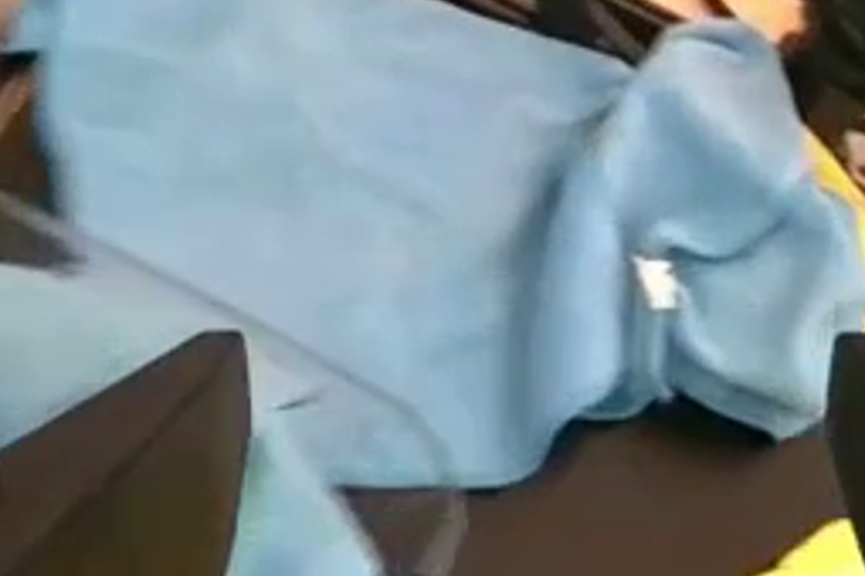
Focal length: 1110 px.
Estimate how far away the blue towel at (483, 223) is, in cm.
46.1
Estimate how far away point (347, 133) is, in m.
0.478
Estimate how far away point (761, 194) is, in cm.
48.6
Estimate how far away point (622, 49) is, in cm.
56.8
